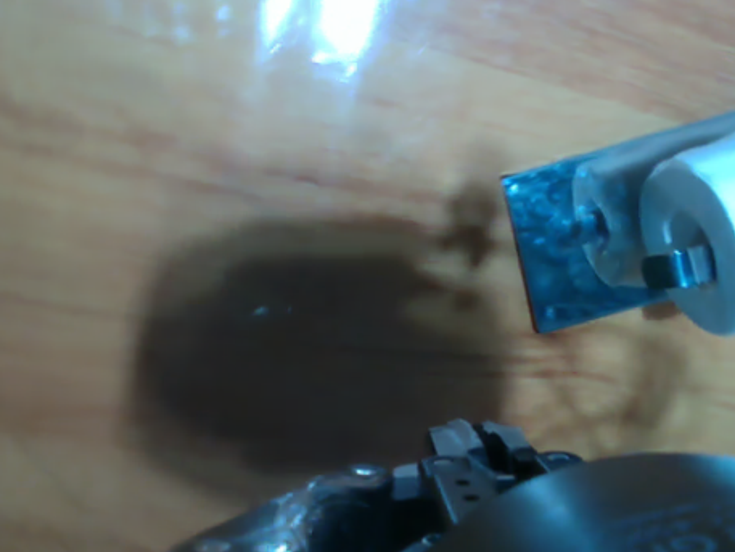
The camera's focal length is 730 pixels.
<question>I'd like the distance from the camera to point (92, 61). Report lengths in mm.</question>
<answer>379</answer>
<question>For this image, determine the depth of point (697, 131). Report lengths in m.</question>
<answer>0.407</answer>
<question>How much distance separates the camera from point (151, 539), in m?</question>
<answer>0.445</answer>
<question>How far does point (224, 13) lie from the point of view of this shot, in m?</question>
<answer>0.380</answer>
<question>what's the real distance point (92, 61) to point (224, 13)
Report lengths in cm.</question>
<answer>7.3</answer>
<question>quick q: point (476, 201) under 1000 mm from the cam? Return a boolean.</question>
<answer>True</answer>
